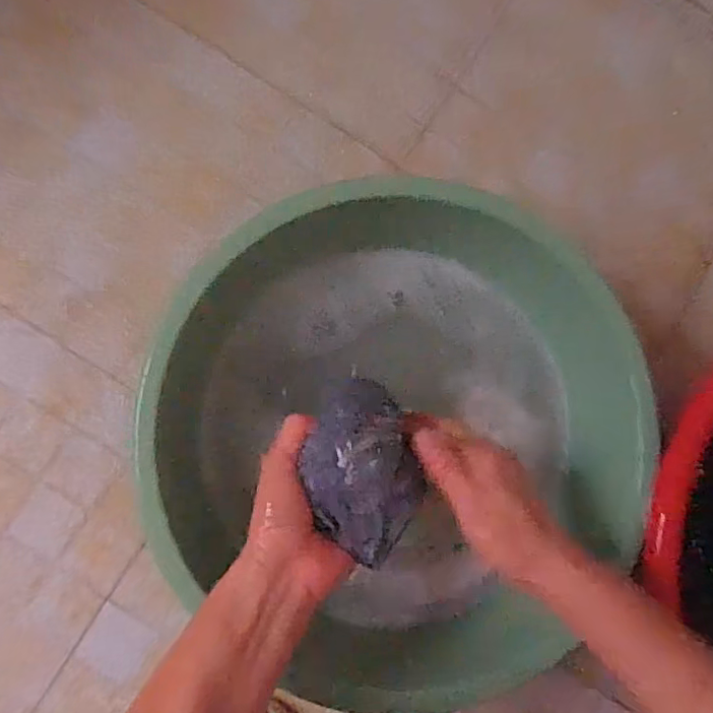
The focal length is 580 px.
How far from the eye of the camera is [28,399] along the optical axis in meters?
0.49

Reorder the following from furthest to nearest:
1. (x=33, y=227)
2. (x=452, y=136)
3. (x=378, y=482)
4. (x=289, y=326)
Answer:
(x=452, y=136), (x=33, y=227), (x=289, y=326), (x=378, y=482)

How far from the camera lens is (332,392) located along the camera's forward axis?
457mm

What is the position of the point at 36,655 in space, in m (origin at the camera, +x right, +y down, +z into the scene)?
(-0.256, 0.239, 0.468)

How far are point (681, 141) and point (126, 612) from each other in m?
0.67

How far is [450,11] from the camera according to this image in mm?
569

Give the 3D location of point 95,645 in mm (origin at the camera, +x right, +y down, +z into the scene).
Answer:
(-208, 231, 468)

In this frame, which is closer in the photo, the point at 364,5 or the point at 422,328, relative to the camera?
the point at 422,328

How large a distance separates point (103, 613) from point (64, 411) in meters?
0.17

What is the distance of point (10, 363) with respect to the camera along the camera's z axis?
0.49 metres

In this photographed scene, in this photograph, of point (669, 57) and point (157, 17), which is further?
point (669, 57)

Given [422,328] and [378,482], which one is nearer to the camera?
[378,482]

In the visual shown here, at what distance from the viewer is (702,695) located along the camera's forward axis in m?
0.28

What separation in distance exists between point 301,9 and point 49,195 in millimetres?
289

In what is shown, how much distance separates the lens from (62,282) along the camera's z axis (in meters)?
0.50

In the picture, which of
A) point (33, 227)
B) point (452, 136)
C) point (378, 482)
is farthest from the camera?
point (452, 136)

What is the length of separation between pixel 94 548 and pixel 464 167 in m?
0.46

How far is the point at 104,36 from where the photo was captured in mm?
517

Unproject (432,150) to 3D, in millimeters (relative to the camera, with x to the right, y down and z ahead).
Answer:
(71, -193, 548)

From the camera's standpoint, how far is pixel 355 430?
345 millimetres

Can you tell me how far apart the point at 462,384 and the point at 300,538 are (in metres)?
0.20

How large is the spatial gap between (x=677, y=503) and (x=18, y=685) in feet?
1.69

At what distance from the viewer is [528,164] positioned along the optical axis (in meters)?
0.54
